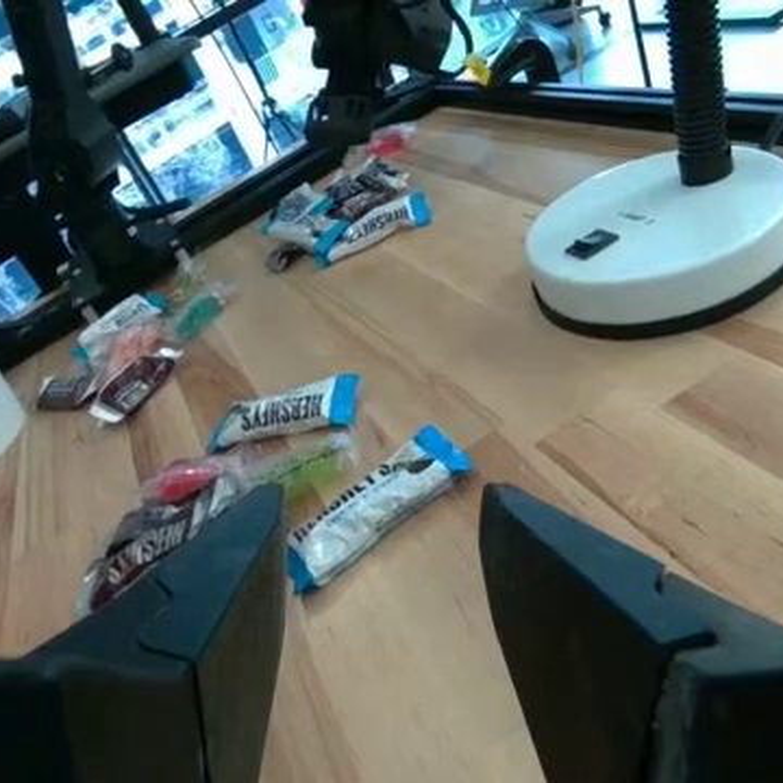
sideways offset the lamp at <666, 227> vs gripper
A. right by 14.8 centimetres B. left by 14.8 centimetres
A
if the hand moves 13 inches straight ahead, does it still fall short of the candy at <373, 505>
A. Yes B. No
B
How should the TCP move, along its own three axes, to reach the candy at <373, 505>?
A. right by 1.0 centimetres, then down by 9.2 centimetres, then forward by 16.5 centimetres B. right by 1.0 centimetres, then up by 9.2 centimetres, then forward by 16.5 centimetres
A
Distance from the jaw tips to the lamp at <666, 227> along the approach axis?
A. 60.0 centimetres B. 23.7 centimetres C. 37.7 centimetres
B
